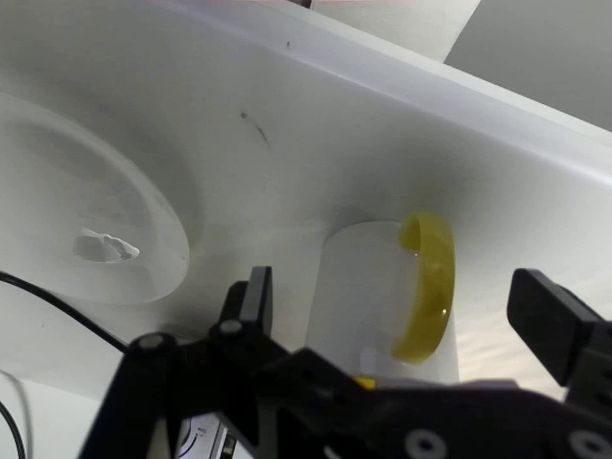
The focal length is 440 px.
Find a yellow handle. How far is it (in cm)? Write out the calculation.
Position in the image: (426, 238)
Endpoints: (420, 362), (429, 213)
Apparent span = sqrt((429 - 420)^2 + (362 - 213)^2) = 149 px
Physical span: about 6.9 cm
Depth = focal length * physical span / apparent span = 440 * 6.9 / 149 = 20.4 cm
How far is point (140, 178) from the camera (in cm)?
24.1
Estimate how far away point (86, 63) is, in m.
0.207
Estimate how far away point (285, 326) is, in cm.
35.9
